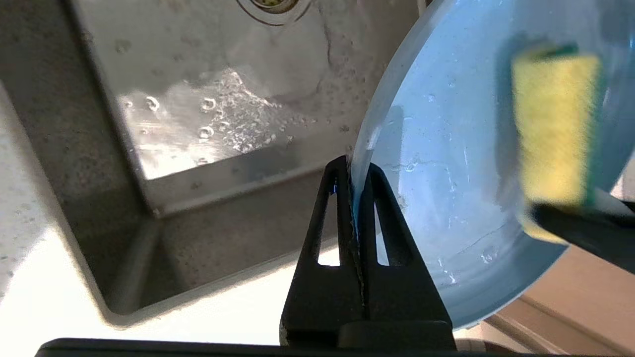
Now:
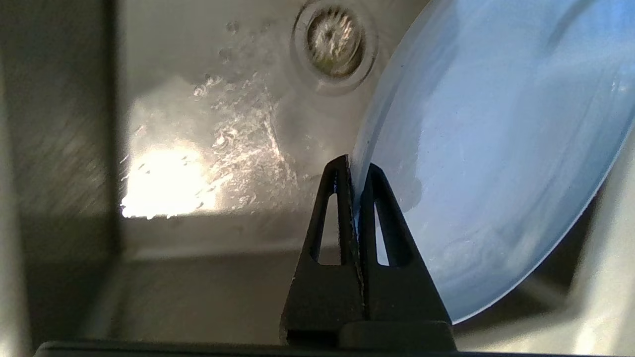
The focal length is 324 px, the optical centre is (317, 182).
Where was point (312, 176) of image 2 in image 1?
[291, 105]
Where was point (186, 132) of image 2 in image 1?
[168, 95]
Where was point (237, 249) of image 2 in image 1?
[246, 187]
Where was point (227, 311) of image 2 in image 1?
[245, 229]
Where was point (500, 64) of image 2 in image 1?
out of view
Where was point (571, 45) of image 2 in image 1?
out of view
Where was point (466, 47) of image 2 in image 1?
out of view
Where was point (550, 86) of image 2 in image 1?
out of view
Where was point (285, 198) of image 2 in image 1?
[272, 131]
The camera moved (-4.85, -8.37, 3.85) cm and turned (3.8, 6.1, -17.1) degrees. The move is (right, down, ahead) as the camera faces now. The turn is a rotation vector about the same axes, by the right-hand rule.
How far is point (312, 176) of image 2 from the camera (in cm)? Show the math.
In image 1: (291, 105)
Lens distortion: small
Without the rotation = (291, 105) rotated by (-3.8, -6.1, 17.1) degrees = (278, 117)
Shift in y = 117 − 176 = -59 px
Pixels from centre = 117 − 182 = -65 px
Depth = (focal length × move down − pixels from centre × move ahead) / shift = (324 × (-8.37) − (-65) × 3.85) / (-59) = (-2711.88 − (-250.25)) / (-59) = -2461.63 / (-59) = 41.7 cm
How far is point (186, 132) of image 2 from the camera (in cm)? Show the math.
In image 1: (168, 95)
Lens distortion: small
Without the rotation = (168, 95) rotated by (-3.8, -6.1, 17.1) degrees = (159, 67)
Shift in y = 67 − 132 = -65 px
Pixels from centre = 67 − 182 = -115 px
Depth = (focal length × move down − pixels from centre × move ahead) / shift = (324 × (-8.37) − (-115) × 3.85) / (-65) = (-2711.88 − (-442.75)) / (-65) = -2269.13 / (-65) = 34.9 cm
